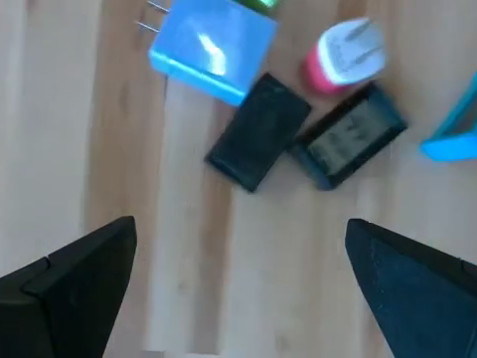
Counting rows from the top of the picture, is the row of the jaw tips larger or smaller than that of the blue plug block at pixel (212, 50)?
Larger
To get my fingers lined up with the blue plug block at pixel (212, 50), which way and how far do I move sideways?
10 mm left
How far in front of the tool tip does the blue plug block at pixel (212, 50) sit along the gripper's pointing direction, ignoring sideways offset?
Roughly 83 mm
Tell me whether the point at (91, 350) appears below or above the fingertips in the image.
Below
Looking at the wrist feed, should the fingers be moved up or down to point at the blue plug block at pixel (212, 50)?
Up
